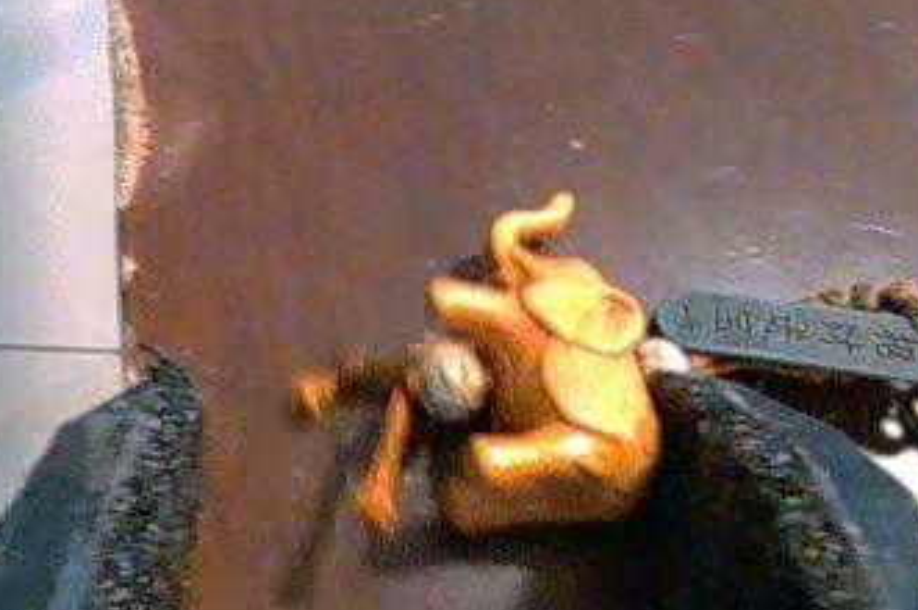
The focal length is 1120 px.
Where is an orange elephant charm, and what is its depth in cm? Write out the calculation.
Location: (531, 367)
Endpoints: (429, 296), (570, 519)
Span in the image = sqrt((570 - 429)**2 + (519 - 296)**2) = 264 px
Actual span ~ 2.5 cm
Distance = focal length * actual span / span in the image = 1120 * 2.5 / 264 = 10.6 cm
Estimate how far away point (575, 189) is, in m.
0.13
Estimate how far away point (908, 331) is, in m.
0.11
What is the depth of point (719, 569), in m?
0.09
